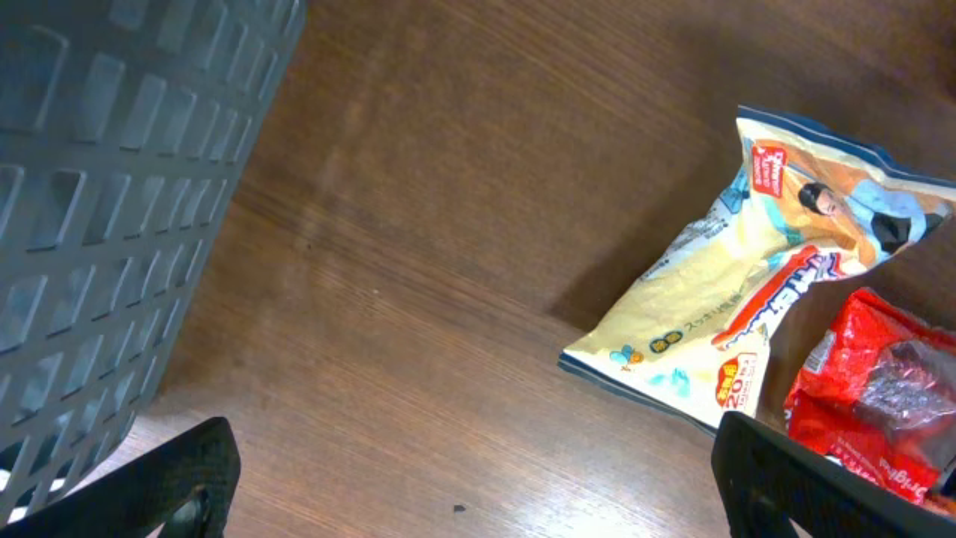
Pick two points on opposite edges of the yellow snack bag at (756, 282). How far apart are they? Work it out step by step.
Actual size: about 17.7 cm
Endpoints: (665, 409), (858, 144)
Size in the image = sqrt((858 - 665)^2 + (409 - 144)^2) = 328 px
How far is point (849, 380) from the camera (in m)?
0.302
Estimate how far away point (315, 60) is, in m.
0.300
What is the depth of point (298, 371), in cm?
32.2
